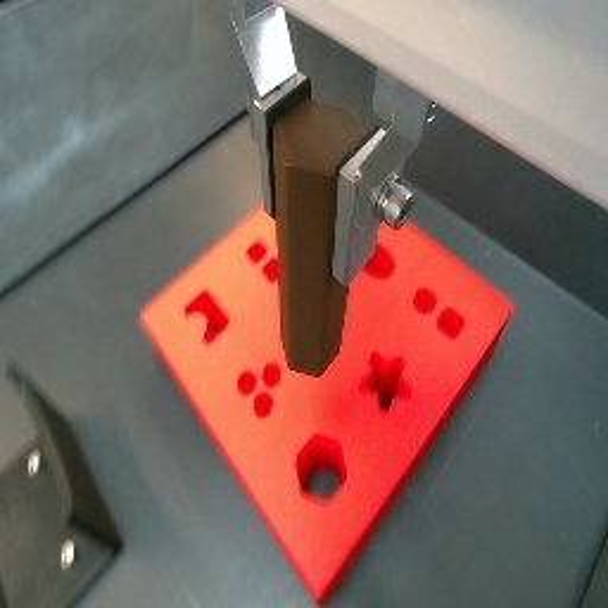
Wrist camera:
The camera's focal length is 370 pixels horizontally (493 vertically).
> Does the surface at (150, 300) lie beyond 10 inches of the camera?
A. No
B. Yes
B
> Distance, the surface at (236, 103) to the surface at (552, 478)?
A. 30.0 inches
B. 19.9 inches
B
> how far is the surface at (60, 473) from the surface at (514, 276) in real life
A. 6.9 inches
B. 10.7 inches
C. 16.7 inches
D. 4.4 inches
C
